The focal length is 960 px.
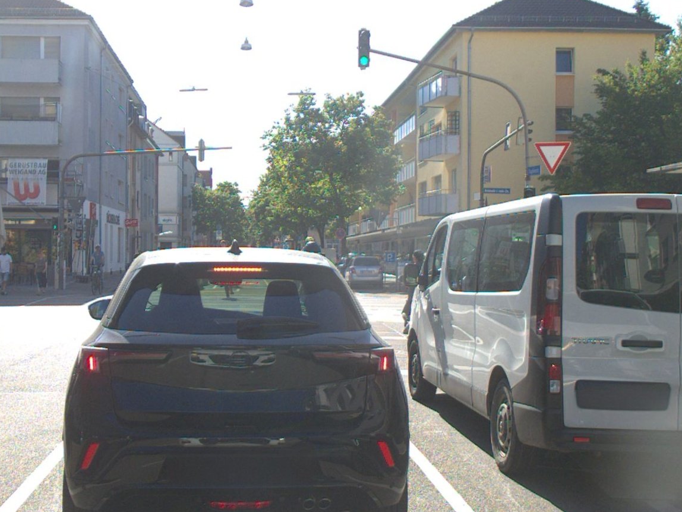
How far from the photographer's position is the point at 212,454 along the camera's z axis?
4293 millimetres

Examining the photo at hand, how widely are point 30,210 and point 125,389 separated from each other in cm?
4327

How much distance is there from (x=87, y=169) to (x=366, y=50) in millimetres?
27657

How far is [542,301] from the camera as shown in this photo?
6493mm

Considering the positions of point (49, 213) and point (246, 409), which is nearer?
point (246, 409)

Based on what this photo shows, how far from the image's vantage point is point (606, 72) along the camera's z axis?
44.8m

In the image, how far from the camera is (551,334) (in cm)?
638

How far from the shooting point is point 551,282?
6.44 meters

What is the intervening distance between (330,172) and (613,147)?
21.1 metres

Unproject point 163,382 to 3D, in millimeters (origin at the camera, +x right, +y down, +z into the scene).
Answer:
(-820, 557, 4391)

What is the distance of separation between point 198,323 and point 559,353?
2.70m

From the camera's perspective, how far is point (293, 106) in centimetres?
5786

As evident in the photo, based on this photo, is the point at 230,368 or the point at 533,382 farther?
the point at 533,382

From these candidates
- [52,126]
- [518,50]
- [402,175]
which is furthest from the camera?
[402,175]

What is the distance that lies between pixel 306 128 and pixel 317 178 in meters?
3.95

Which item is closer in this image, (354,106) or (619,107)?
(619,107)

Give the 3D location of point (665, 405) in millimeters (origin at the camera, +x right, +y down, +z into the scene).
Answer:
(2091, 918, 6406)

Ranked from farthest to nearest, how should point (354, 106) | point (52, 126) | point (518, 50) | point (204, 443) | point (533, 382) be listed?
point (354, 106)
point (518, 50)
point (52, 126)
point (533, 382)
point (204, 443)

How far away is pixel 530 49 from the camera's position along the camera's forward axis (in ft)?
158

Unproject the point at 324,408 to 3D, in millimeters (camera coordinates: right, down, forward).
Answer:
(-82, 695, 4602)

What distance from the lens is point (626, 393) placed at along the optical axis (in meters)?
6.16

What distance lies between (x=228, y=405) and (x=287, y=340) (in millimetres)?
409

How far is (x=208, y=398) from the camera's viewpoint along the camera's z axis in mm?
4506
